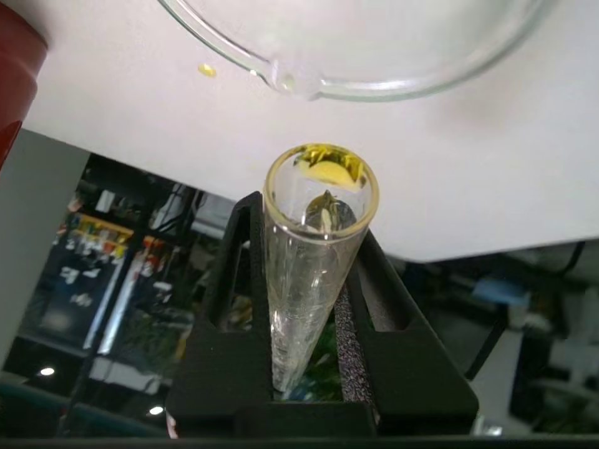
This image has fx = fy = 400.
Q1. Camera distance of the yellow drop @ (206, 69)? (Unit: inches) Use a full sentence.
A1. The yellow drop @ (206, 69) is at a depth of 8.4 inches.

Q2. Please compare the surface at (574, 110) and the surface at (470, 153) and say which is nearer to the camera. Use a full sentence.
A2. Between the surface at (574, 110) and the surface at (470, 153), the one that comes first in depth is the surface at (574, 110).

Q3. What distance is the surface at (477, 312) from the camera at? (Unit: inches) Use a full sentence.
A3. The distance from the camera to the surface at (477, 312) is 79.9 inches.

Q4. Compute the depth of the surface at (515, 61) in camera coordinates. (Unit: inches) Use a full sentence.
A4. The surface at (515, 61) sits 5.8 inches from the camera.

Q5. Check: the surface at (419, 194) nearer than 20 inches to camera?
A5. Yep.

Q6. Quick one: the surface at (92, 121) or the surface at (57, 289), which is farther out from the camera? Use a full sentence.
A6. From the camera's viewpoint, the farther of the surface at (57, 289) and the surface at (92, 121) is the surface at (57, 289).

